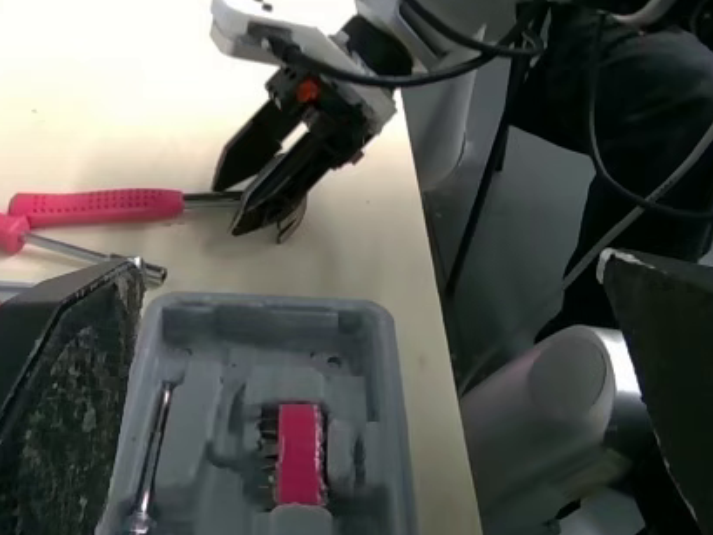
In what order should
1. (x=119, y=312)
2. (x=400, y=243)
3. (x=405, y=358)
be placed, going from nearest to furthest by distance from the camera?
(x=119, y=312)
(x=405, y=358)
(x=400, y=243)

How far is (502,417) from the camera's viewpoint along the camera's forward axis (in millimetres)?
451

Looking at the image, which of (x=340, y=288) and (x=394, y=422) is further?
(x=340, y=288)

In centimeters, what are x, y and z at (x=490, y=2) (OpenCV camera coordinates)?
(7.0, -13.8, 35.1)

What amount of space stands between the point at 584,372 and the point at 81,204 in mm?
306

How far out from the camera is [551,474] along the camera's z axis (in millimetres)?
425

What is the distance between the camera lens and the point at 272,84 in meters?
0.365

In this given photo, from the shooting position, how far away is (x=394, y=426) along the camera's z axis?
0.915ft

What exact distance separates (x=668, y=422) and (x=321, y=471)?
191 millimetres

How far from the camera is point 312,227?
40.1 centimetres

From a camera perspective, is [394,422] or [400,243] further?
[400,243]

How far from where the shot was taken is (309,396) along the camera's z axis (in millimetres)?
292

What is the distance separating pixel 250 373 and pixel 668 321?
23.3cm

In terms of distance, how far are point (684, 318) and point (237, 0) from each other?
291 mm

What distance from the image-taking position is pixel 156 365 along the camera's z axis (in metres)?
0.304

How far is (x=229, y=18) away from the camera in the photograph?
313 millimetres

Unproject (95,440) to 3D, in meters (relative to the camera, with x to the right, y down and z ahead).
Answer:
(-0.031, 0.020, 0.081)

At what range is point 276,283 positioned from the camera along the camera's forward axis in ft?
1.192

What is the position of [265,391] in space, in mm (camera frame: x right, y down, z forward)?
(-39, 52, 294)

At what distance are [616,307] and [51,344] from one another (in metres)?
0.078

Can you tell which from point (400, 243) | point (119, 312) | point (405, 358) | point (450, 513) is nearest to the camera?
point (119, 312)

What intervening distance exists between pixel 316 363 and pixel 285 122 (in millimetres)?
146
